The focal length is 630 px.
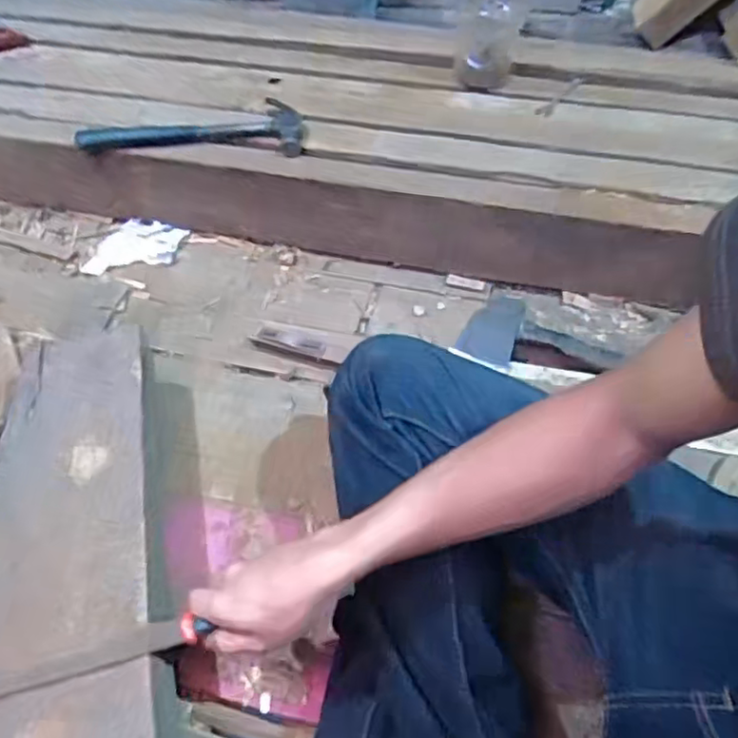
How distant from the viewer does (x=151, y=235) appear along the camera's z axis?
998 mm

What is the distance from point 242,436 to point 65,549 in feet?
0.789

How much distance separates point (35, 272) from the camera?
95.7 cm

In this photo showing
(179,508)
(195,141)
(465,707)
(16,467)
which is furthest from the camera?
(195,141)

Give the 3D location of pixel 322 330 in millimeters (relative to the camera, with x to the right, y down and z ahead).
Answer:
(-65, -54, 882)

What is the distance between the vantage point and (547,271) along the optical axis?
88.7 centimetres

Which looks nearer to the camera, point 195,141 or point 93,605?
point 93,605

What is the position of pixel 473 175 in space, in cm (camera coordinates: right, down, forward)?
(14.9, -27.7, 89.7)

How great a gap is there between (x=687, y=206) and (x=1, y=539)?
89.0 centimetres

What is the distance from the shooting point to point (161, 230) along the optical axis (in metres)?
1.001

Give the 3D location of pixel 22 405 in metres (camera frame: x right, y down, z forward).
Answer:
(-0.367, 0.039, 0.665)

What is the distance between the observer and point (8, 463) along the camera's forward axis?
2.020 feet

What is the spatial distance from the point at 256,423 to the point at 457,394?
31.5cm

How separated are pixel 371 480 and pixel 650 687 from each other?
0.252 m

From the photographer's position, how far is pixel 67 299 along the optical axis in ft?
2.994

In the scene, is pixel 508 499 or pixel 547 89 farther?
pixel 547 89

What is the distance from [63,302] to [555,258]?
0.705m

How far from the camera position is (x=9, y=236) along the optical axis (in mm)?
1011

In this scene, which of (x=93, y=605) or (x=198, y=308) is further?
(x=198, y=308)

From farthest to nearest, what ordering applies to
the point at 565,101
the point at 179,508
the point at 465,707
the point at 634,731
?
the point at 565,101, the point at 179,508, the point at 465,707, the point at 634,731

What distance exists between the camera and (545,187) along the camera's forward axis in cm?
87.6

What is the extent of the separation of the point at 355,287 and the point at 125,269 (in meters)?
0.352

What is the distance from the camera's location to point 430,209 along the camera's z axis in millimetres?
875
